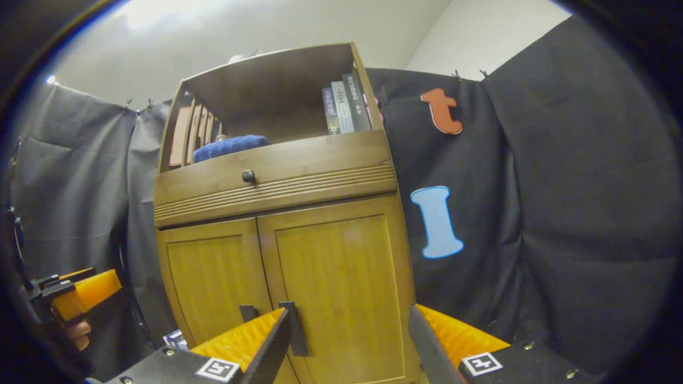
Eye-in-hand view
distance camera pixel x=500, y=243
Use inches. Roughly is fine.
About 23 in.
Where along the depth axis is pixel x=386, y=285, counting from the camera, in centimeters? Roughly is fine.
About 30 cm.
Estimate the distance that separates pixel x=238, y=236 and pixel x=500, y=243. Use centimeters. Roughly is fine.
That's roughly 74 cm.
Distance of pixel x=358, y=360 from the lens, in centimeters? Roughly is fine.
The camera is 27 cm from pixel x=358, y=360.
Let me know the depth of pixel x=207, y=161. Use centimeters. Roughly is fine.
About 33 cm.
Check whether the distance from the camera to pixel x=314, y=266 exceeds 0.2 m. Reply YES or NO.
YES.
